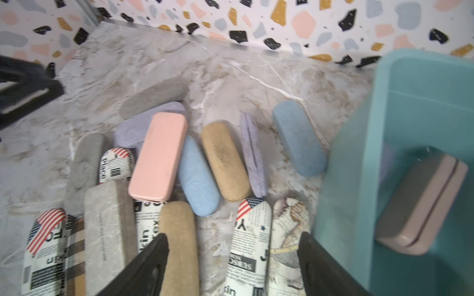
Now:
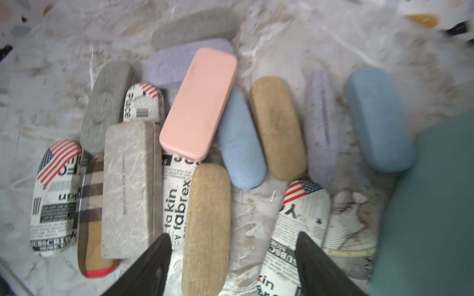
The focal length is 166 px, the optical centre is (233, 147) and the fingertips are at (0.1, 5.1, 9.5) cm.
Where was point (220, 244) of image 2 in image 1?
[188, 268]
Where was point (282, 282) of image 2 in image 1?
[241, 286]
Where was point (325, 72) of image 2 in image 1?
[254, 111]
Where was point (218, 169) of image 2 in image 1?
[180, 204]
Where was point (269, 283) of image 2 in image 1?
[232, 291]
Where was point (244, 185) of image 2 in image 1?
[204, 212]
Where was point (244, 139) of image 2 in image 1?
[199, 175]
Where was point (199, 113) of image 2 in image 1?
[158, 164]
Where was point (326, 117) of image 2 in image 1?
[253, 147]
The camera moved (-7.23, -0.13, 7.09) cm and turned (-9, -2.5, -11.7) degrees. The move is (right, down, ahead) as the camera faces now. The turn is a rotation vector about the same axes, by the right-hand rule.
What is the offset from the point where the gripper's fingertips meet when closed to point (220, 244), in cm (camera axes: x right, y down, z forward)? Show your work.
Match in image 1: (188, 268)
Lens distortion: small
Without the rotation = (188, 268) rotated by (9, 2.5, 11.7) degrees = (181, 221)
Disparity in x = 181 - 220 = -39 px
Pixels from centre = 181 - 233 = -52 px
Depth = (focal length * move right - pixels from centre * move ahead) / disparity = (166 * (-7.23) - (-52) * 7.09) / (-39) = (-1200.18 - (-368.68)) / (-39) = -831.5 / (-39) = 21.3 cm
Right of the camera ~ -1.7 cm
Down from the camera ~ 11.6 cm
Offset = (right, down, depth) - fingertips = (-1.7, 11.6, 21.3) - (0.1, 5.1, 9.5) = (-1.8, 6.5, 11.8) cm
Between the fingers? no
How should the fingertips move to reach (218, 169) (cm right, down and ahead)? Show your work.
Match in image 1: (180, 204)
Lens distortion: small
Without the rotation = (180, 204) rotated by (9, 2.5, 11.7) degrees = (182, 165)
Disparity in x = 182 - 218 = -36 px
Pixels from centre = 182 - 233 = -51 px
Depth = (focal length * move right - pixels from centre * move ahead) / disparity = (166 * (-7.23) - (-51) * 7.09) / (-36) = (-1200.18 - (-361.59)) / (-36) = -838.59 / (-36) = 23.3 cm
Right of the camera ~ -2.1 cm
Down from the camera ~ 2.8 cm
Offset = (right, down, depth) - fingertips = (-2.1, 2.8, 23.3) - (0.1, 5.1, 9.5) = (-2.2, -2.3, 13.8) cm
Between the fingers? no
